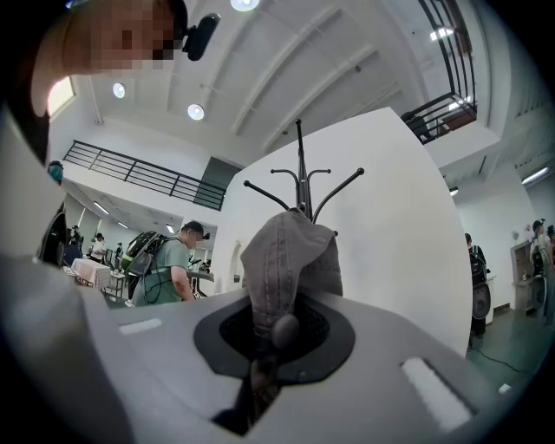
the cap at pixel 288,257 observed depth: 8.7 cm
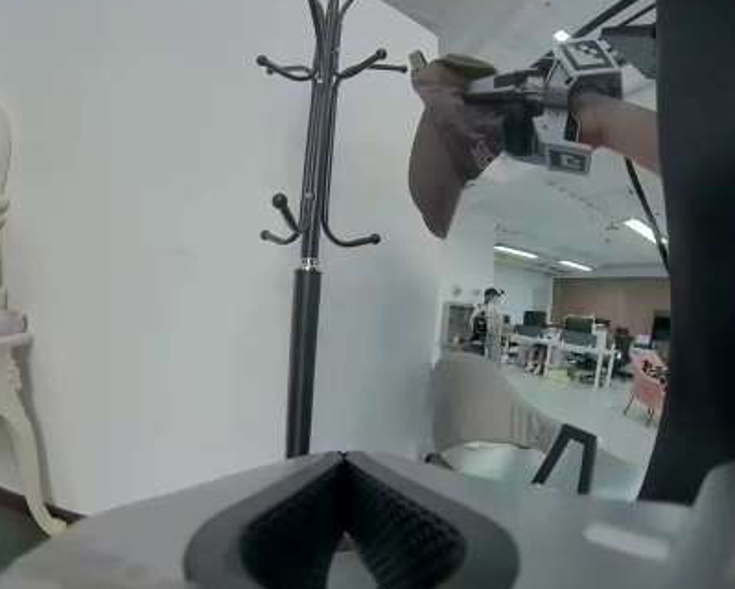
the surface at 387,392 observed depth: 77.4 cm
